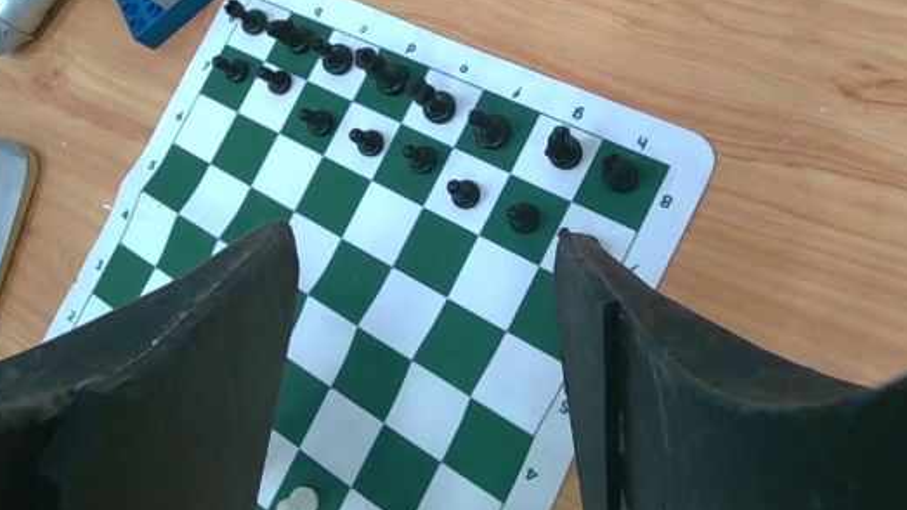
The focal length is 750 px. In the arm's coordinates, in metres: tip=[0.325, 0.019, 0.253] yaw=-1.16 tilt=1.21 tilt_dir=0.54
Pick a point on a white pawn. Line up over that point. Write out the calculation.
White pawn: pixel (299, 507)
Going straight down, the gripper lands at: (602, 328)
Offset right in the image ≈ -0.161 m
Offset up in the image ≈ -0.087 m
Image right, in the arm's axes = (cos(yaw), sin(yaw)) = (cos(-1.16), sin(-1.16)) = (0.399, -0.917)
Image up, in the arm's axes = (-sin(yaw), cos(yaw)) = (0.917, 0.399)
Move = offset right · image right + offset up · image up = -0.161 · (0.399, -0.917) + (-0.087) · (0.917, 0.399) = (-0.144, 0.113) m
Goal = tip + move = (0.325, 0.019) + (-0.144, 0.113) = (0.181, 0.132) m
Distance to move = √((-0.144)² + 0.113²) = 0.183 m
Lined up to begin with (within 0.02 m)? 0.183 ≥ 0.02, so no
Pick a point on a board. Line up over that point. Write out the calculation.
Board: pixel (420, 432)
Going straight down, the gripper lands at: (602, 328)
Offset right in the image ≈ -0.096 m
Offset up in the image ≈ -0.050 m
Image right, in the arm's axes = (cos(yaw), sin(yaw)) = (cos(-1.16), sin(-1.16)) = (0.399, -0.917)
Image up, in the arm's axes = (-sin(yaw), cos(yaw)) = (0.917, 0.399)
Move = offset right · image right + offset up · image up = -0.096 · (0.399, -0.917) + (-0.050) · (0.917, 0.399) = (-0.084, 0.068) m
Goal = tip + move = (0.325, 0.019) + (-0.084, 0.068) = (0.241, 0.087) m
Distance to move = √((-0.084)² + 0.068²) = 0.108 m
Lined up to begin with (within 0.02 m)? 0.108 ≥ 0.02, so no
